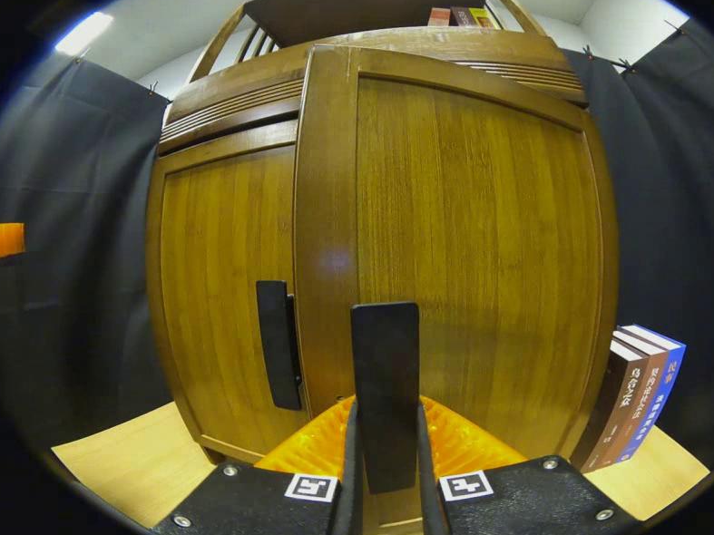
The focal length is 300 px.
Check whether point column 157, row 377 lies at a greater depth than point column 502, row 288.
yes

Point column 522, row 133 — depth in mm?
approximately 199mm

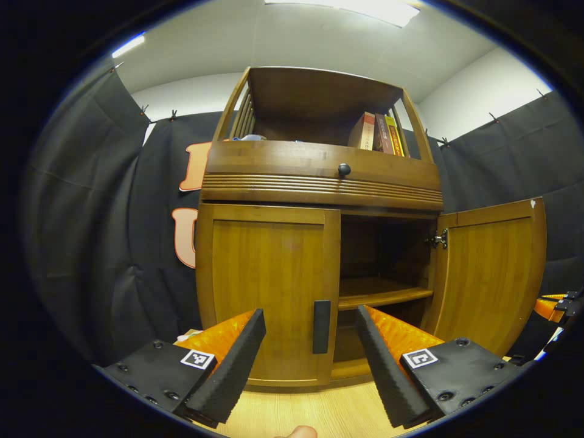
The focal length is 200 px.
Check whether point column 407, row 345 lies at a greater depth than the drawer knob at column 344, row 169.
no

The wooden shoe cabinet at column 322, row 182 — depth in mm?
approximately 384mm

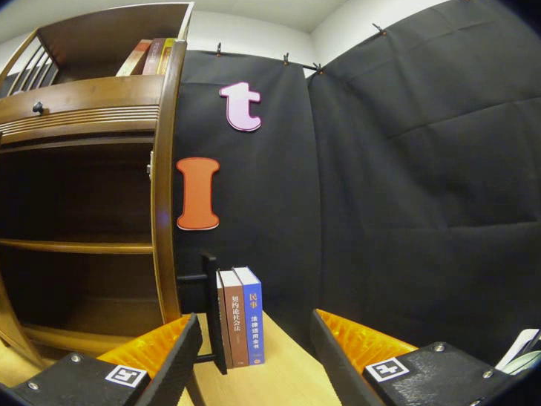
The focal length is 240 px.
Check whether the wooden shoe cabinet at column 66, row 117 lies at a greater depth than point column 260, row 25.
no

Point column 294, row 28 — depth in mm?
approximately 1754mm

